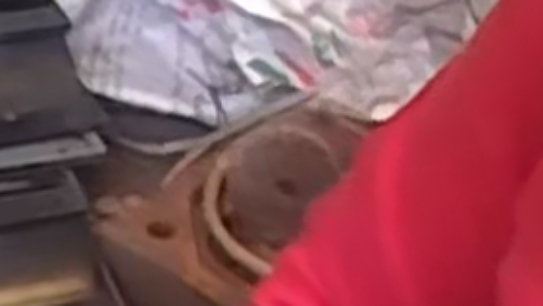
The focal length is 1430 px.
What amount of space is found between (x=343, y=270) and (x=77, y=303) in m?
0.696

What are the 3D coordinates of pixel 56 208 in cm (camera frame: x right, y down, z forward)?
(-16.7, 4.3, 111.4)

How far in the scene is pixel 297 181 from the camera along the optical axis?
1.162 meters

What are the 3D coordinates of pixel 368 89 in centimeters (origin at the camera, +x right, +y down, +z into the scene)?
(8.2, -5.3, 119.8)

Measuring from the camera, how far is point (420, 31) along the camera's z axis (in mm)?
1180

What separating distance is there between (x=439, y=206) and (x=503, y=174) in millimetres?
30

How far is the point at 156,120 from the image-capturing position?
135.3cm

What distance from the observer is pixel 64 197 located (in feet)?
3.681

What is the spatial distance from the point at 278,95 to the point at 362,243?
0.845 metres

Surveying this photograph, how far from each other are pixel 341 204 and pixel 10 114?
30.12 inches

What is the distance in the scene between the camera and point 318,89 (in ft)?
3.899

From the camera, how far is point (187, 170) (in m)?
1.230

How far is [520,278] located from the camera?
0.873ft

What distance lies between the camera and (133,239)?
3.767 feet

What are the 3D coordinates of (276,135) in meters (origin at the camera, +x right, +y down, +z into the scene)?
(0.004, -0.014, 1.146)

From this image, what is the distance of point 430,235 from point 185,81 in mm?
1054

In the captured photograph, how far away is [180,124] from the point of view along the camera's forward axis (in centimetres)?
136.1

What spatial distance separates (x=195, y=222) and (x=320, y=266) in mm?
805
